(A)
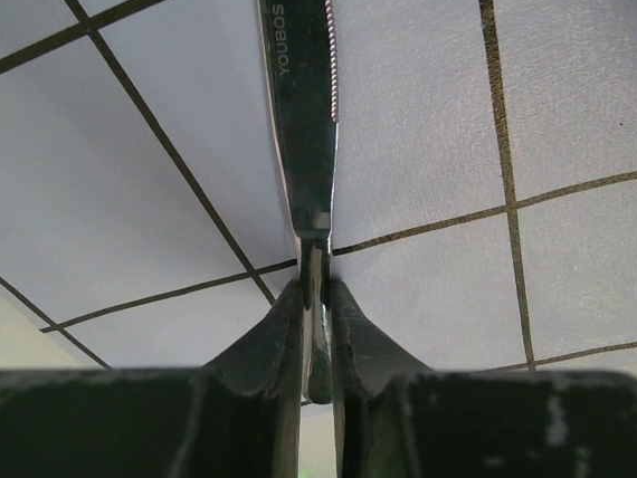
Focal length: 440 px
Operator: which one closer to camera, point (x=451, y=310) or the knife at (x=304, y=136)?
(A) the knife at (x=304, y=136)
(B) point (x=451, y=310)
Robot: A
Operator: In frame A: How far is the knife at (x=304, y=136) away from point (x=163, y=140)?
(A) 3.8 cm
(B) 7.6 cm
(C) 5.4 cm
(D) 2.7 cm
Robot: A
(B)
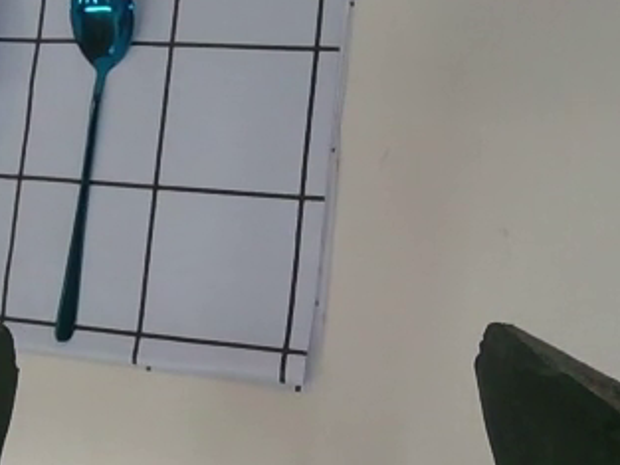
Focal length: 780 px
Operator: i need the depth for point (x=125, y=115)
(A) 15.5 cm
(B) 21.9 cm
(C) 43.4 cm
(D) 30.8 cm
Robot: C
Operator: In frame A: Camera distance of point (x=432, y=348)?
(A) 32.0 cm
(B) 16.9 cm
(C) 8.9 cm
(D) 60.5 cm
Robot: B
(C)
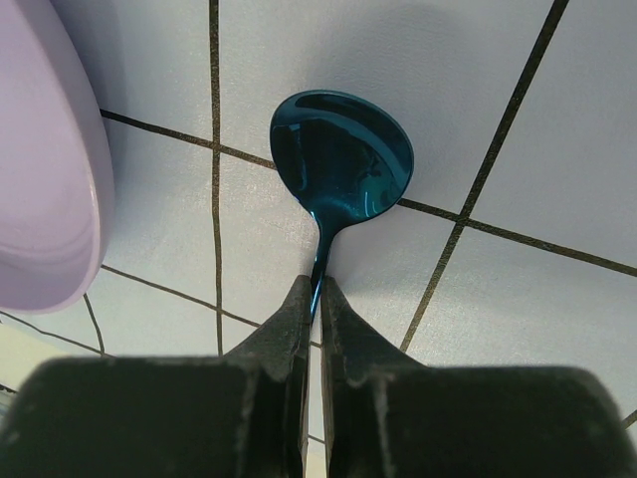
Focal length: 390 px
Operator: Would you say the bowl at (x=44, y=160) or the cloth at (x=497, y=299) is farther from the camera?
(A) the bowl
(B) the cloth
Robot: A
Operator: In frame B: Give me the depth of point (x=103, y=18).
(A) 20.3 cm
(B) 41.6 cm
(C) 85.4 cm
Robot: B
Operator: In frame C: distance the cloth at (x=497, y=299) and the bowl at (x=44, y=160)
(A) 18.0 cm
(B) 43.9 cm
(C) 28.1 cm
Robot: A
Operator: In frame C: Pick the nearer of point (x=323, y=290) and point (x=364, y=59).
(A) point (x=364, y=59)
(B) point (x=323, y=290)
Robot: A
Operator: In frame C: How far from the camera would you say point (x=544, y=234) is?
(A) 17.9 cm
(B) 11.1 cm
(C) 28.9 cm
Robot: B
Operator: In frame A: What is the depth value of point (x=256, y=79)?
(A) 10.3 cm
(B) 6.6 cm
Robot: A
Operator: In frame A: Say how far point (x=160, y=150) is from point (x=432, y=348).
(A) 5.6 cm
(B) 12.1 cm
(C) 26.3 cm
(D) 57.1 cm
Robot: B
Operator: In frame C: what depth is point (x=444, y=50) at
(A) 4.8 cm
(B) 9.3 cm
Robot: B
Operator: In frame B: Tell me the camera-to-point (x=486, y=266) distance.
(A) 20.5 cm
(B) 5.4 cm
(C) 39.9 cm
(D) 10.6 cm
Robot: C
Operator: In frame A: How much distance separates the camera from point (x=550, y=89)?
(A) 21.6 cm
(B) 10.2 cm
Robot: B
